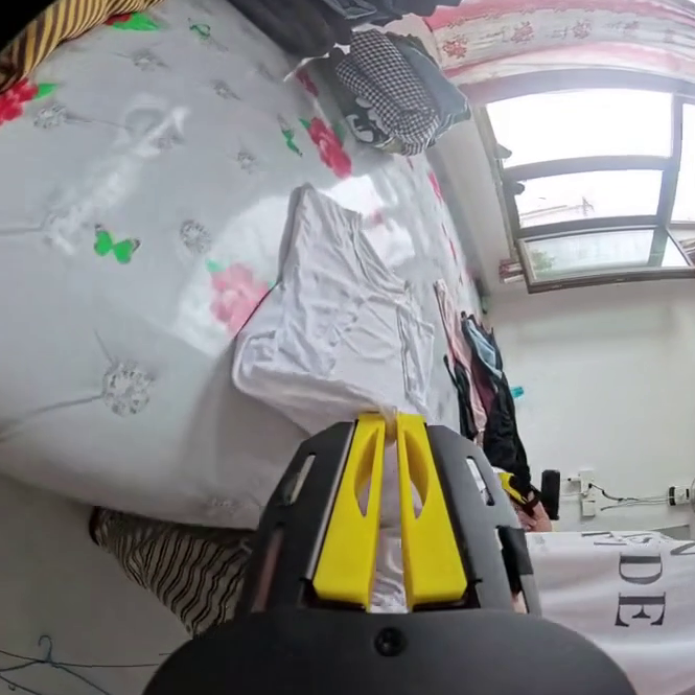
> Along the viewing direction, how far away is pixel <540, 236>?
205 centimeters.
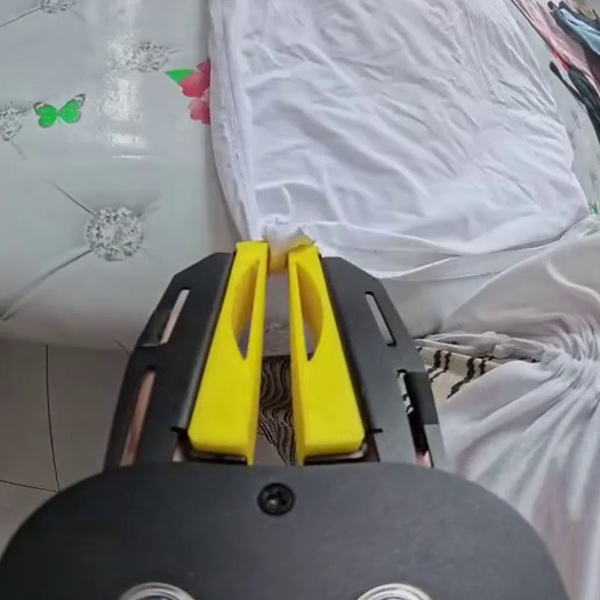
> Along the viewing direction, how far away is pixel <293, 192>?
22 centimeters.
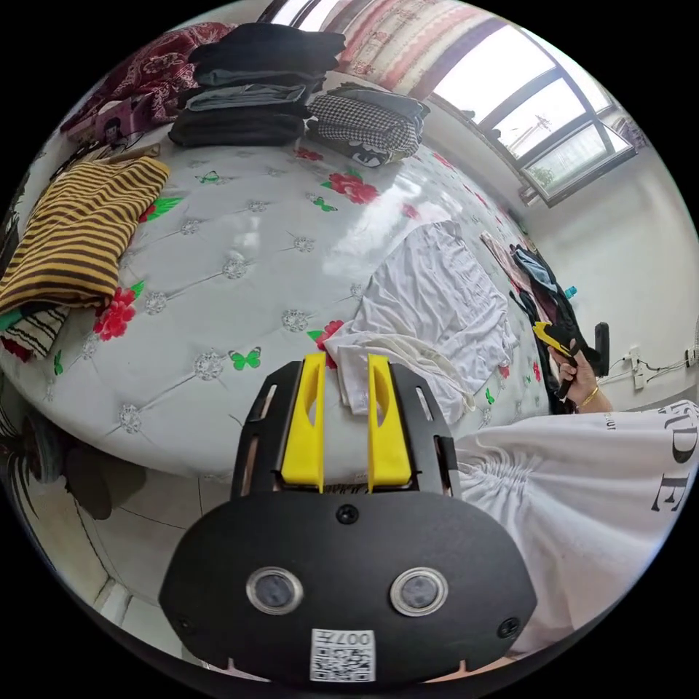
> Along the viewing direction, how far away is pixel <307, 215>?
31 centimeters.
